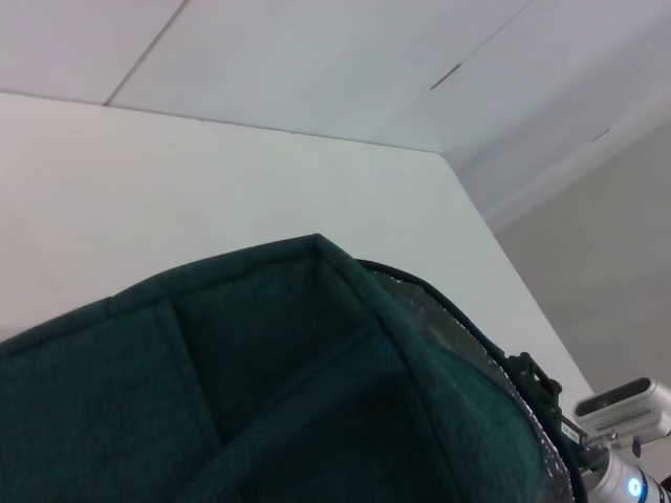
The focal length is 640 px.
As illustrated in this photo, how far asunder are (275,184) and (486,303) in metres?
0.35

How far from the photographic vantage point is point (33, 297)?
1.211 ft

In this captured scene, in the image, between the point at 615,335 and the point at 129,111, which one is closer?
the point at 129,111

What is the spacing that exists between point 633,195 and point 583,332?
1.099 ft

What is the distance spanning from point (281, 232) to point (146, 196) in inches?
5.47

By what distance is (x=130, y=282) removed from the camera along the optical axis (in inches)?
16.74

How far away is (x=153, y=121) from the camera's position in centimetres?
53.2

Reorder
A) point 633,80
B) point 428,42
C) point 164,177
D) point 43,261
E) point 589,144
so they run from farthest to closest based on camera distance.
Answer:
point 589,144 → point 633,80 → point 428,42 → point 164,177 → point 43,261

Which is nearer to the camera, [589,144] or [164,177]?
[164,177]

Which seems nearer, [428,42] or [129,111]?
[129,111]

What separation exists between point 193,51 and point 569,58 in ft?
1.77

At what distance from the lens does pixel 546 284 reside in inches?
60.71

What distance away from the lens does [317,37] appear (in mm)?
542

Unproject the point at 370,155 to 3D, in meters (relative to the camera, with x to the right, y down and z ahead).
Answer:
(0.052, -0.124, 0.801)

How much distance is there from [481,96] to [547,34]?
0.12 metres

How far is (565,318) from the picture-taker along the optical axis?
1.53 meters

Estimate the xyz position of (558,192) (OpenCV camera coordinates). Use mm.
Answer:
(535, -145, 1503)

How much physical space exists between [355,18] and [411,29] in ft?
0.26

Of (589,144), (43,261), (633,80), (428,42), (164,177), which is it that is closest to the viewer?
(43,261)

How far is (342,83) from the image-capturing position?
63.5 cm

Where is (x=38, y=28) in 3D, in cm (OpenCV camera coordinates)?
(-17.9, -13.9, 39.7)

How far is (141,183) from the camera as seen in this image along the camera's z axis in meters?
0.48

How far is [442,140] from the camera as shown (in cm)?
91.9
